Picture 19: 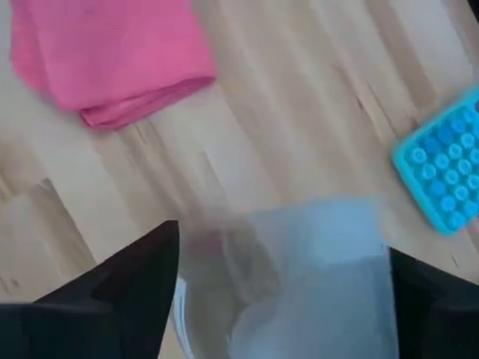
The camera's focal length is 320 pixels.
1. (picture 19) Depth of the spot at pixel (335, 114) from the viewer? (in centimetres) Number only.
34.2
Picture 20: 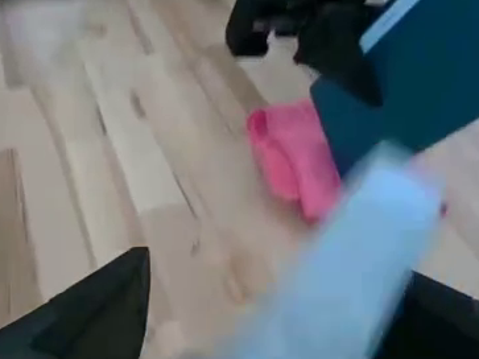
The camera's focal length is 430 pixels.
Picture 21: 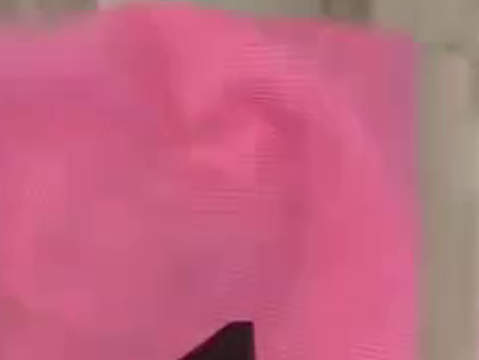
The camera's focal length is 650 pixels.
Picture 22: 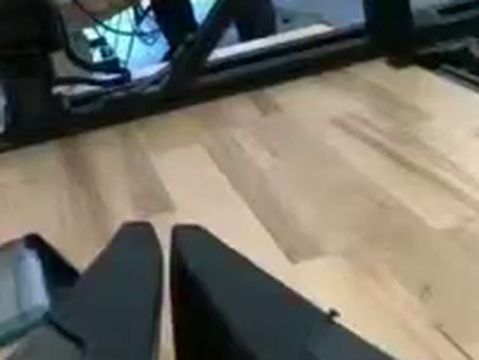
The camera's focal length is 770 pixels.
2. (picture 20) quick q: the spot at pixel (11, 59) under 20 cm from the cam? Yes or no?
no
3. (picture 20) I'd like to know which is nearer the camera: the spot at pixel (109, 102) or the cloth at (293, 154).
cloth at (293, 154)
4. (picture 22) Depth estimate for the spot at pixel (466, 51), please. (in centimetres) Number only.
80.4
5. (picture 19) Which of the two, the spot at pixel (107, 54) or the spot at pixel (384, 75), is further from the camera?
spot at pixel (384, 75)
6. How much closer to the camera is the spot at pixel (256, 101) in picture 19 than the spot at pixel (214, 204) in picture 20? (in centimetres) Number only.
6.0
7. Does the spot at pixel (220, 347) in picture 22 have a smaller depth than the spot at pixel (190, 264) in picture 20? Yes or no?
yes
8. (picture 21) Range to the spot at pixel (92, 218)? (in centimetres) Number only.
16.6
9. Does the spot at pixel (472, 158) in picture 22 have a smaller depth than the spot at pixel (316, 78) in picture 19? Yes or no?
no
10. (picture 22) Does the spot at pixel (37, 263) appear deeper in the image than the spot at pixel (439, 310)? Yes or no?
yes
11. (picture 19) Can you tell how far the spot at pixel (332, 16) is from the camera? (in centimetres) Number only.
34.8
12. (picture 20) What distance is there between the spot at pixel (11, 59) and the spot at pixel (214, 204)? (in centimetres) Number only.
30.3
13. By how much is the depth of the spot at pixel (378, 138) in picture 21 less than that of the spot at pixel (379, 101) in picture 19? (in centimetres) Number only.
16.6
